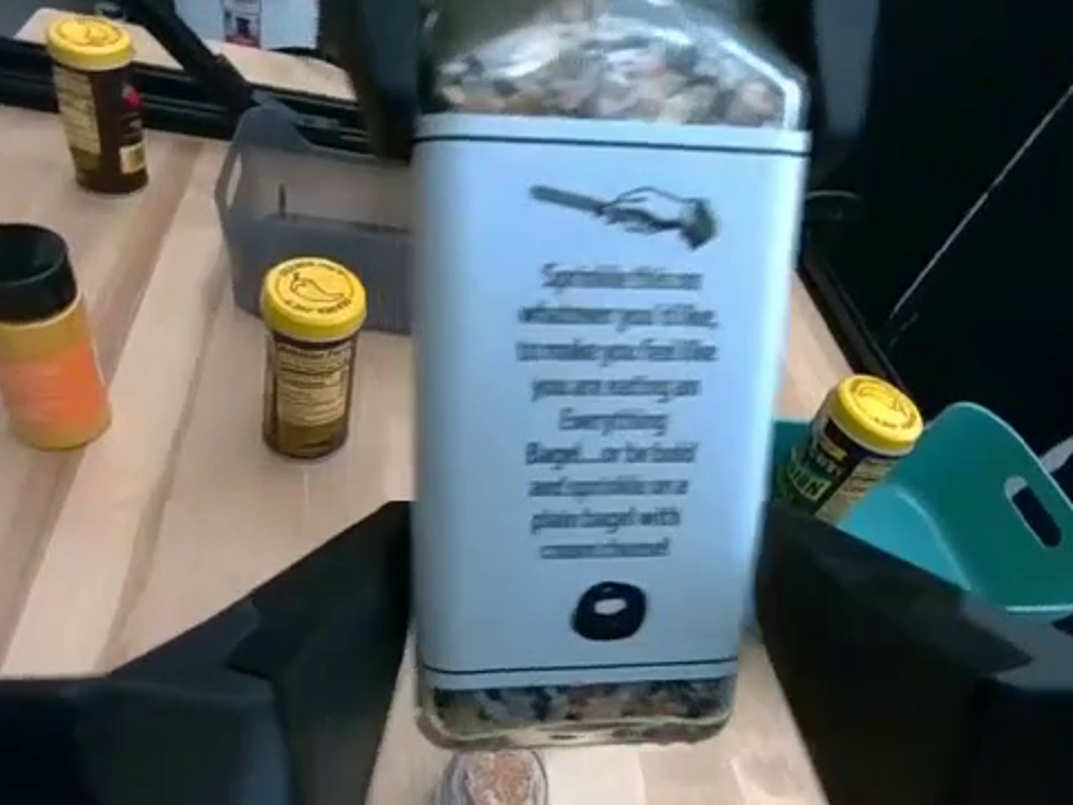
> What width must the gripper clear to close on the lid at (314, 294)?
roughly 4.8 centimeters
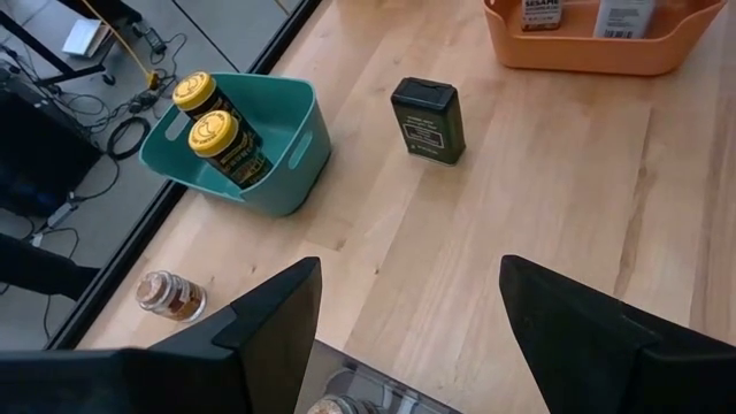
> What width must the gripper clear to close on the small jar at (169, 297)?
roughly 3.9 centimeters
